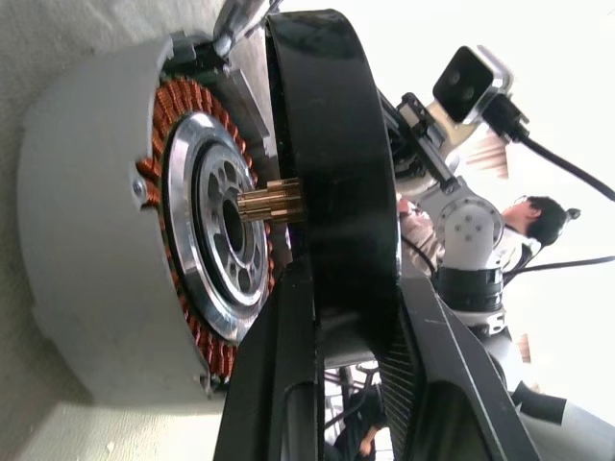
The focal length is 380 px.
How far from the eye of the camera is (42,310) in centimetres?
7.7

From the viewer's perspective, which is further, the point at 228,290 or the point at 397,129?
the point at 397,129

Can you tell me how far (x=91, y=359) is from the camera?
0.083 meters

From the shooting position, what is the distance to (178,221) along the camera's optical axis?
87mm

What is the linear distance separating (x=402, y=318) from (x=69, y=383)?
0.074 m

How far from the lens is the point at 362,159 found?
0.066 metres

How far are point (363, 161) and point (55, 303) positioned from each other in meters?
0.068

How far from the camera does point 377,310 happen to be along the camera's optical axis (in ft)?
0.238

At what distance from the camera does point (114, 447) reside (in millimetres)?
92

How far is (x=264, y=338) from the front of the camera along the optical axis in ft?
0.229

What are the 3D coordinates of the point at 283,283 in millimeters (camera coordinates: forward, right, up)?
(82, -6, -11)

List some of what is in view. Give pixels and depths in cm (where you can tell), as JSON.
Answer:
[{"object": "person", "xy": [538, 217]}, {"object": "grey shell", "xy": [68, 239], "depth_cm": 7.4}]

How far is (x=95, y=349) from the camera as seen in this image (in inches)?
3.19

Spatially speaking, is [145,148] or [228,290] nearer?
[145,148]

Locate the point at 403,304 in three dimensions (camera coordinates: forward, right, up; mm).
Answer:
(70, 17, -14)

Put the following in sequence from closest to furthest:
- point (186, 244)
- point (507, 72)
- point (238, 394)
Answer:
point (238, 394)
point (186, 244)
point (507, 72)

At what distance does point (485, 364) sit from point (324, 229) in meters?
0.035

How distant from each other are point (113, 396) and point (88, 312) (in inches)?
1.08
